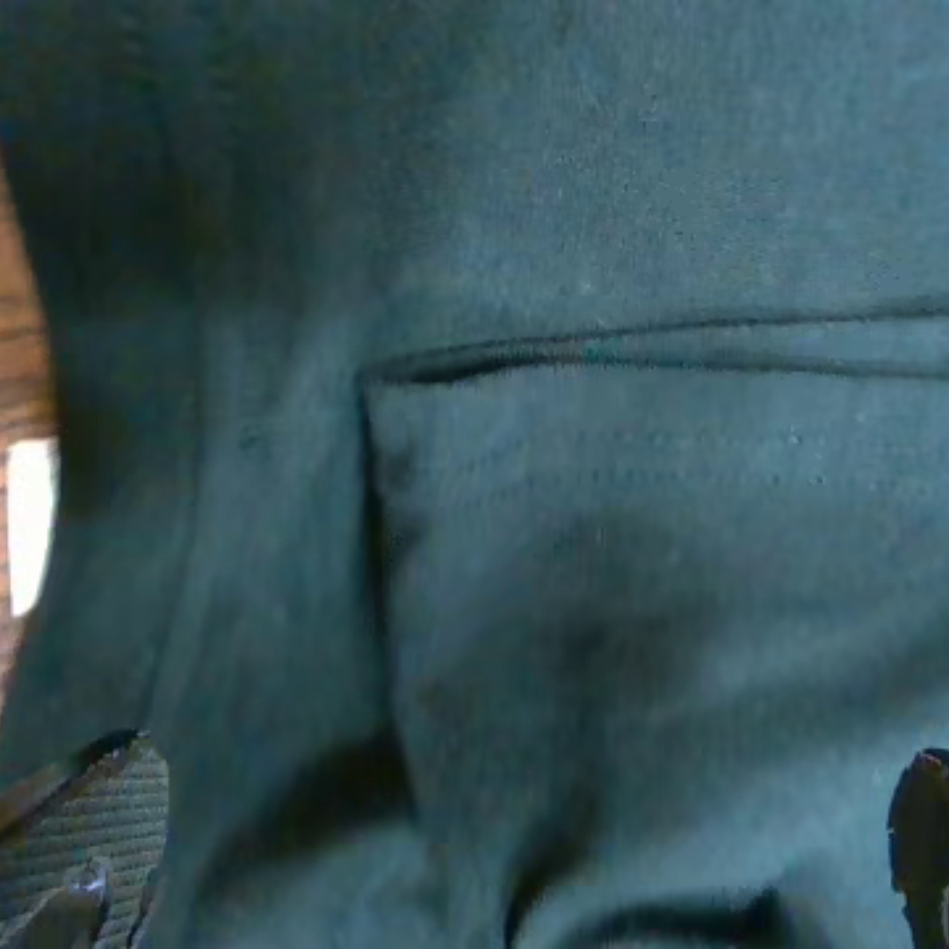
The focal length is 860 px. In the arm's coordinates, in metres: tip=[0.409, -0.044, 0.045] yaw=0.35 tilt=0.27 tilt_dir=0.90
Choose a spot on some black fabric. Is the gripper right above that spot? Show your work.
Black fabric: at (670, 460)
Going straight down, the gripper lands at: (461, 586)
Error right in the image ~ 0.036 m
Error up in the image ~ 0.020 m
Image right, in the arm's axes = (cos(yaw), sin(yaw)) = (cos(0.35), sin(0.35)) = (0.939, 0.343)
Image up, in the arm's axes = (-sin(yaw), cos(yaw)) = (-0.343, 0.939)
Move = error right * image right + error up * image up = 0.036 * (0.939, 0.343) + 0.020 * (-0.343, 0.939) = (0.027, 0.031) m
Target = tip + move = (0.409, -0.044) + (0.027, 0.031) = (0.436, -0.013) m
Length of the move = sqrt(0.027**2 + 0.031**2) = 0.041 m
Lined up (within 0.02 m)? 0.041 >= 0.02, so no
